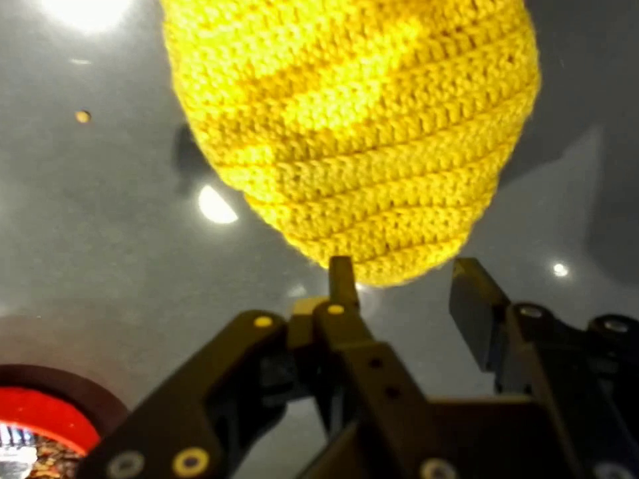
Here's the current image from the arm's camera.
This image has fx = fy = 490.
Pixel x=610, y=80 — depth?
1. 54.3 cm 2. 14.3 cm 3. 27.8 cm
3
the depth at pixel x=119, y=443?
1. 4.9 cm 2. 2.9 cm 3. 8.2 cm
3
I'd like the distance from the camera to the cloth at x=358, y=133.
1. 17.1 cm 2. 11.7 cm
1
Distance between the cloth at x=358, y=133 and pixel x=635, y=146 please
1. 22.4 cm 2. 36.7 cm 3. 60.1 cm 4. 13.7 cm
1
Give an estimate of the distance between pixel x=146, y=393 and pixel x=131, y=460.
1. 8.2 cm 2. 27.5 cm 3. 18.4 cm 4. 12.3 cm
2
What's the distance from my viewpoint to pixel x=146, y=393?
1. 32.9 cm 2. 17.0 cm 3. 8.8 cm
1
